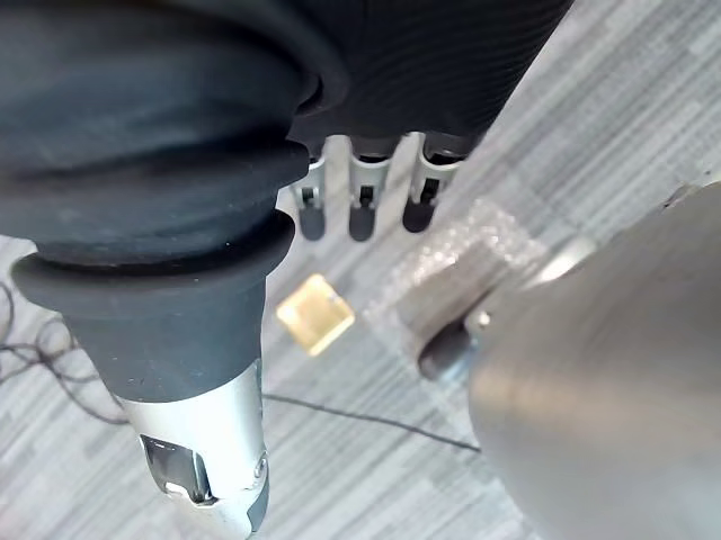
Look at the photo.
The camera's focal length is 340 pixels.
> What's the minimum gripper opening that fits around the square brass floor plate in cm? A rough figure will do. Leave out the unit.
11
> From this vantage point, how far off is the square brass floor plate in cm? A rough figure will do. Leave out the unit.
59
